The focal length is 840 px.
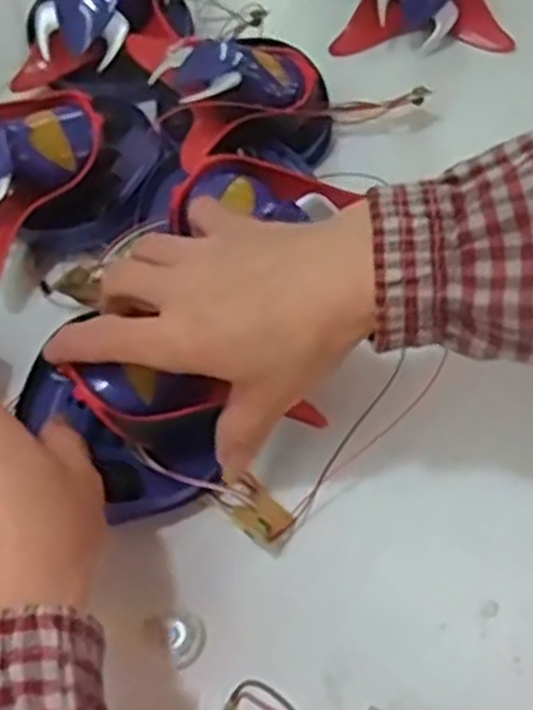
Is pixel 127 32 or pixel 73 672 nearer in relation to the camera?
pixel 73 672

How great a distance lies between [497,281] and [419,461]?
14.6 cm

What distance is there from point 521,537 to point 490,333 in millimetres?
137

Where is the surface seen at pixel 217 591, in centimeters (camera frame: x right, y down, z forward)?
(-2.1, 10.9, 39.8)

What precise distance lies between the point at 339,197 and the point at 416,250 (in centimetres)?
16.4

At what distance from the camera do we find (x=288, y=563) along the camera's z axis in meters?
0.401

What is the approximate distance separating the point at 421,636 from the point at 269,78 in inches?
12.67

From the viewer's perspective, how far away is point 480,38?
22.83 inches

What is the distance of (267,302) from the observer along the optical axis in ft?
1.061

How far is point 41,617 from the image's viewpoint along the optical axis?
0.282 meters

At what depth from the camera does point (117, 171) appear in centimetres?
51.9

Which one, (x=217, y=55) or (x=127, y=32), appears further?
(x=127, y=32)

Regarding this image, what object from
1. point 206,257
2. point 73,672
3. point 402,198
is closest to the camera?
point 73,672

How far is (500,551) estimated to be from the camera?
15.51 inches

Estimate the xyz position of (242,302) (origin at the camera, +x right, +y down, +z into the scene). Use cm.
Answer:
(-0.9, -2.1, 32.7)

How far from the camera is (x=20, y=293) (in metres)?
0.503

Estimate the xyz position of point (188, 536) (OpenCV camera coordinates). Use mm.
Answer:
(-36, 86, 411)

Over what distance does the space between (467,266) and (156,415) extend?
16.0 cm

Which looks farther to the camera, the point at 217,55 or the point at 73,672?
the point at 217,55

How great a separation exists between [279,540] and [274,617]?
3.5cm

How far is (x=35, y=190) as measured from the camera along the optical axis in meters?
0.479

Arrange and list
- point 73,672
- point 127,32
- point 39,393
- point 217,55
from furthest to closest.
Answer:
point 127,32
point 217,55
point 39,393
point 73,672

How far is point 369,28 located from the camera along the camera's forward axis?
1.867 ft
